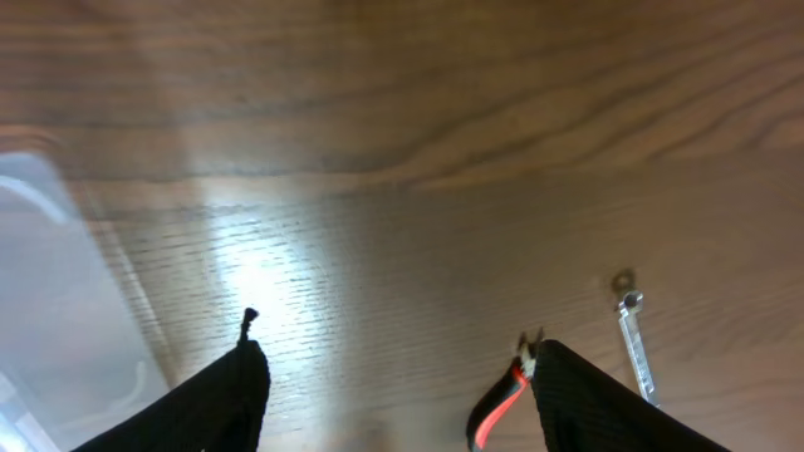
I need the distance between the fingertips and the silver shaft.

25.5 cm

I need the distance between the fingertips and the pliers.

23.0 cm

